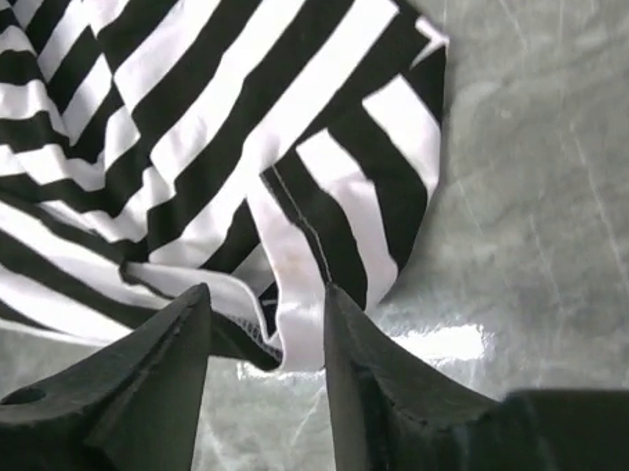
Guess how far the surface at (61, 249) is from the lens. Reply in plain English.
From the lens, the surface at (61, 249) is about 307 millimetres away.

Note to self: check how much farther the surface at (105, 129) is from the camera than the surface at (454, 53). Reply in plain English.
The camera's distance to the surface at (105, 129) is greater than its distance to the surface at (454, 53) by 78 millimetres.

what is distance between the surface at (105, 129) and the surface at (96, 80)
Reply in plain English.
The straight-line distance between the surface at (105, 129) and the surface at (96, 80) is 27 millimetres.

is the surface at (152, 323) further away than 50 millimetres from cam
yes

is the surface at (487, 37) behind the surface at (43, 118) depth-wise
no

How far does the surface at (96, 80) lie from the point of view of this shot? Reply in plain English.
The surface at (96, 80) lies at roughly 289 millimetres from the camera.

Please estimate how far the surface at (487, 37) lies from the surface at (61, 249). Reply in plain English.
In the real scene, the surface at (487, 37) and the surface at (61, 249) are separated by 248 millimetres, point to point.

